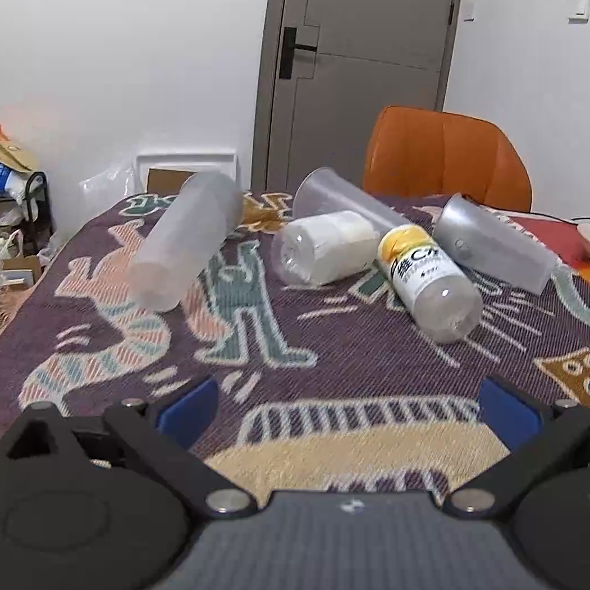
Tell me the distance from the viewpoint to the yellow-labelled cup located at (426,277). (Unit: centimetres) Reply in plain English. Relative to the camera, the yellow-labelled cup located at (426,277) sits at a depth of 35.9 cm.
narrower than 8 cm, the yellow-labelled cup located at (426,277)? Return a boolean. true
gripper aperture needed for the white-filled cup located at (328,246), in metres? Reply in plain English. Measured across, the white-filled cup located at (328,246) comes to 0.070 m.
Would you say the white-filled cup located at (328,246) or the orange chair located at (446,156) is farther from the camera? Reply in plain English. In this photo, of the white-filled cup located at (328,246) and the orange chair located at (446,156), the more distant one is the orange chair.
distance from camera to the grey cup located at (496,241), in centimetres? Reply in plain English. In this image, the depth of the grey cup located at (496,241) is roughly 47.4 cm.
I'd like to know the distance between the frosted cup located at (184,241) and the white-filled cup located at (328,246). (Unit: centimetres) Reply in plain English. The white-filled cup located at (328,246) lies at a distance from the frosted cup located at (184,241) of about 13.4 cm.
